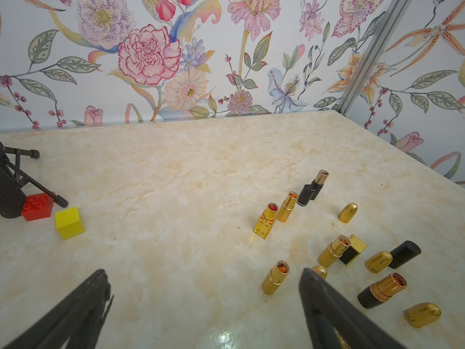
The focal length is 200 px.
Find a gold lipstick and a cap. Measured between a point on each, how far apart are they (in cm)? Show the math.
Gold lipstick: at (287, 206), depth ~ 33.8 cm
Cap: at (407, 250), depth ~ 29.3 cm
Gap across the image ~ 17.0 cm
Depth gap = 33.8 - 29.3 = 4.5 cm
Total distance = sqrt(gap across the image**2 + depth gap**2) = sqrt(17.0**2 + 4.5**2) = 17.6 cm
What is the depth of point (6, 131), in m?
0.508
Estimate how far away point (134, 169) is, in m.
0.420
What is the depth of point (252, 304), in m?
0.257
